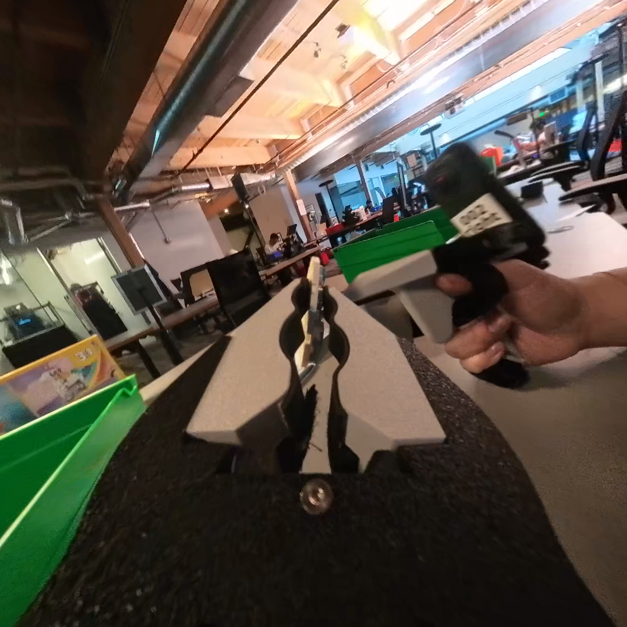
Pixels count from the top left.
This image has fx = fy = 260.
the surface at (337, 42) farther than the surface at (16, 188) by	0.6 meters
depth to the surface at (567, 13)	3.7 meters
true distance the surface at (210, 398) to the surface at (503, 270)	0.2 meters
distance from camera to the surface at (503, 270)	0.2 meters
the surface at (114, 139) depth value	3.4 meters
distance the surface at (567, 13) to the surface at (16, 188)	7.9 meters
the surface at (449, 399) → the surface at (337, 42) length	5.7 meters
